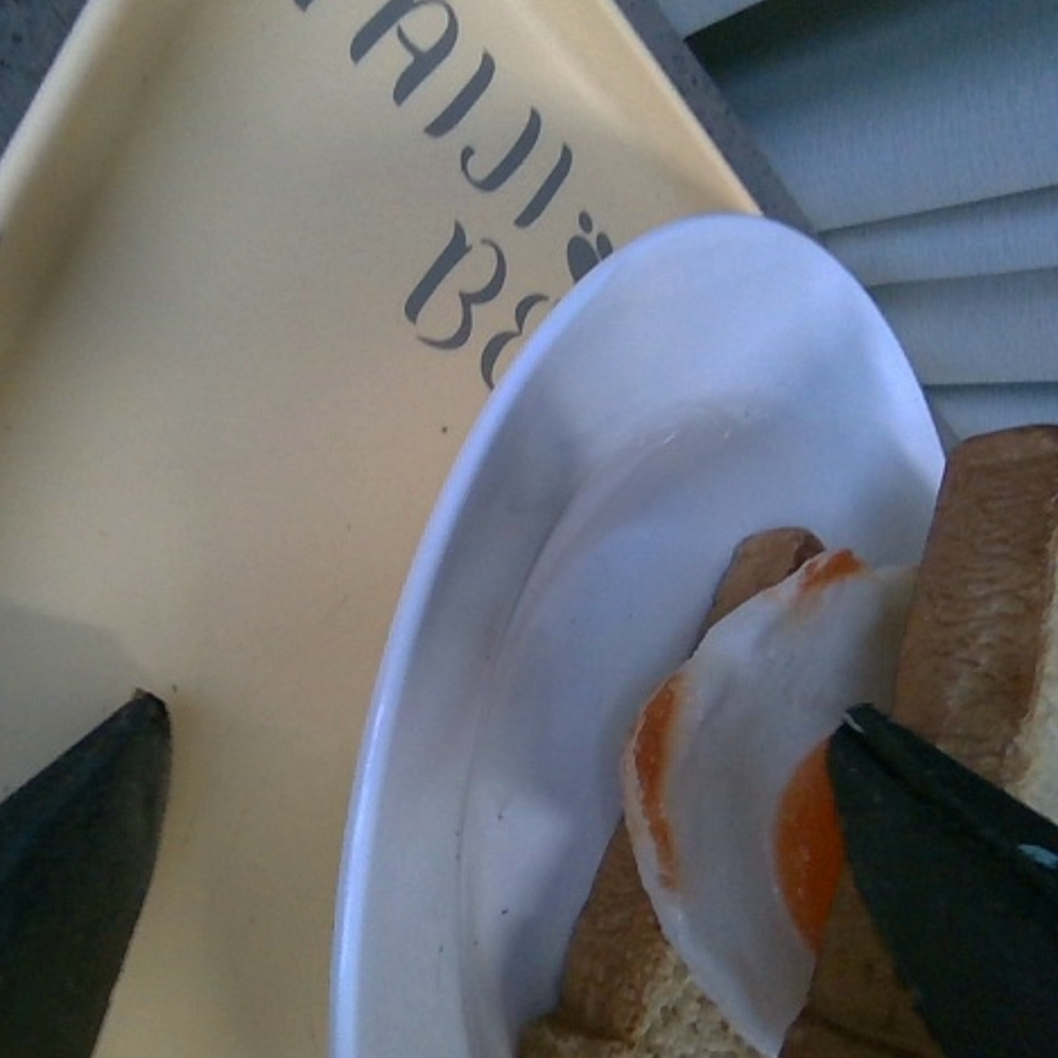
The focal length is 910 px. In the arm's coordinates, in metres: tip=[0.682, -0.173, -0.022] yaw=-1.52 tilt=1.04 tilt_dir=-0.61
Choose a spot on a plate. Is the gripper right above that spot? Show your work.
Plate: pixel (715, 392)
Going straight down, the gripper lands at: (304, 728)
Error right in the picture ≈ 0.066 m
Error up in the picture ≈ 0.062 m
Picture right, in the arm's axes = (cos(yaw), sin(yaw)) = (cos(-1.52), sin(-1.52)) = (0.051, -0.999)
Picture up, in the arm's axes = (-sin(yaw), cos(yaw)) = (0.999, 0.051)
Move = error right × picture right + error up × picture up = 0.066 × (0.051, -0.999) + 0.062 × (0.999, 0.051) = (0.065, -0.063) m
Goal = tip + move = (0.682, -0.173) + (0.065, -0.063) = (0.747, -0.236) m
Length of the move = √(0.065² + (-0.063)²) = 0.091 m
Lined up (within 0.02 m)? 0.091 ≥ 0.02, so no
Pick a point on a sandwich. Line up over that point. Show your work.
Sandwich: pixel (1002, 638)
Going straight down, the gripper lands at: (304, 728)
Error right in the picture ≈ 0.075 m
Error up in the picture ≈ 0.015 m
Picture right, in the arm's axes = (cos(yaw), sin(yaw)) = (cos(-1.52), sin(-1.52)) = (0.051, -0.999)
Picture up, in the arm's axes = (-sin(yaw), cos(yaw)) = (0.999, 0.051)
Move = error right × picture right + error up × picture up = 0.075 × (0.051, -0.999) + 0.015 × (0.999, 0.051) = (0.019, -0.074) m
Goal = tip + move = (0.682, -0.173) + (0.019, -0.074) = (0.701, -0.247) m
Length of the move = √(0.019² + (-0.074)²) = 0.076 m
Lined up to begin with (within 0.02 m)? 0.076 ≥ 0.02, so no
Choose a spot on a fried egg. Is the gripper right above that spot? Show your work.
Fried egg: pixel (731, 819)
Going straight down, the gripper lands at: (304, 728)
Error right in the picture ≈ 0.055 m
Error up in the picture ≈ -0.012 m
Picture right, in the arm's axes = (cos(yaw), sin(yaw)) = (cos(-1.52), sin(-1.52)) = (0.051, -0.999)
Picture up, in the arm's axes = (-sin(yaw), cos(yaw)) = (0.999, 0.051)
Move = error right × picture right + error up × picture up = 0.055 × (0.051, -0.999) + (-0.012) × (0.999, 0.051) = (-0.009, -0.056) m
Goal = tip + move = (0.682, -0.173) + (-0.009, -0.056) = (0.673, -0.229) m
Length of the move = √((-0.009)² + (-0.056)²) = 0.057 m
Lined up (within 0.02 m)? 0.057 ≥ 0.02, so no
